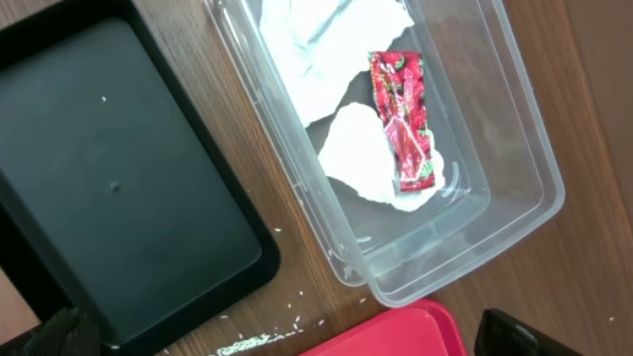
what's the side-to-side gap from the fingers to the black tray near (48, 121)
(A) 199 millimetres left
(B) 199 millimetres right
A
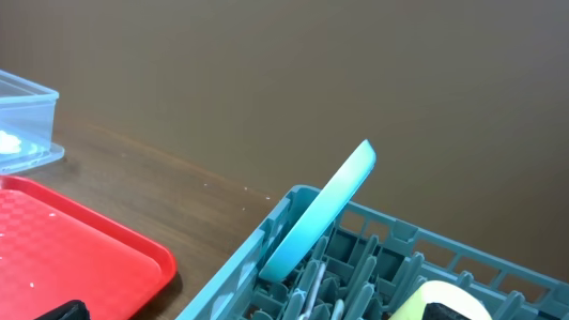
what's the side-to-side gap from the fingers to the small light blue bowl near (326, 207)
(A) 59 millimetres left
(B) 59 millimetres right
B
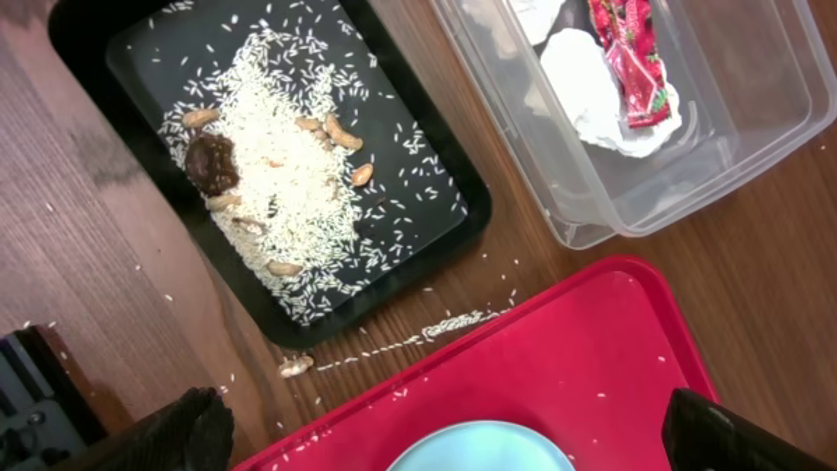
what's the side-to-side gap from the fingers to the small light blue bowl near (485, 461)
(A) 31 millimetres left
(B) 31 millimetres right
B
